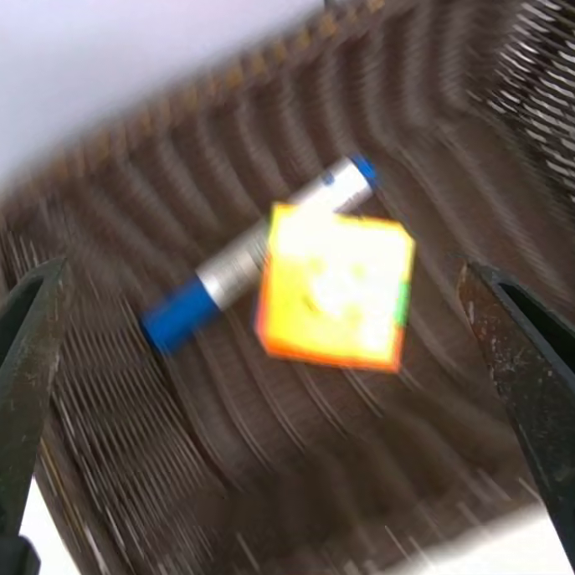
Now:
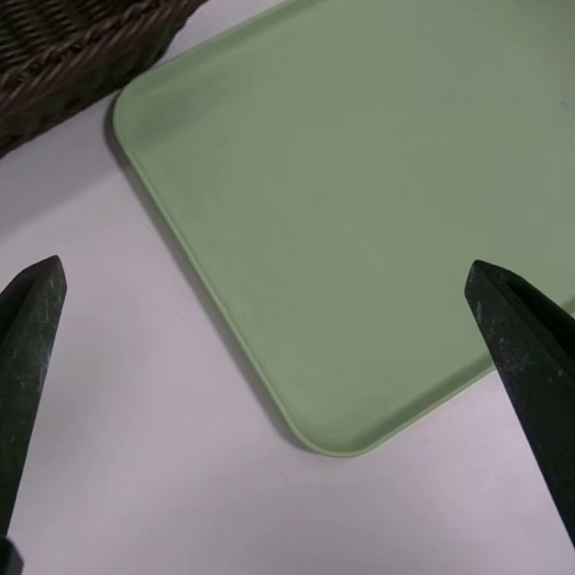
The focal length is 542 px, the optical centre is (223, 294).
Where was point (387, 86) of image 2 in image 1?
out of view
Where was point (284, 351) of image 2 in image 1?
out of view
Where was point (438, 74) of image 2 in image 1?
out of view
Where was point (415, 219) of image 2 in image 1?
out of view
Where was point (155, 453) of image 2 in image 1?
out of view
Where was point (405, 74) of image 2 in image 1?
out of view
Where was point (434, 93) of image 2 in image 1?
out of view
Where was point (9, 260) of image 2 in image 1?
hidden
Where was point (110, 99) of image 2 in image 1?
hidden
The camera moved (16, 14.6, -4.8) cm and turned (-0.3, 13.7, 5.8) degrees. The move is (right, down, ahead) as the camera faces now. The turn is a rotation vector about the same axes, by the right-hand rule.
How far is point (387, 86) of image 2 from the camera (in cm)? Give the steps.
Same point in image 1: out of view, so can't triangulate
Depth by eye ≈ 36.0 cm
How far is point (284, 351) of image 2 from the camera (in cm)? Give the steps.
Same point in image 1: out of view, so can't triangulate
Depth by eye ≈ 32.6 cm
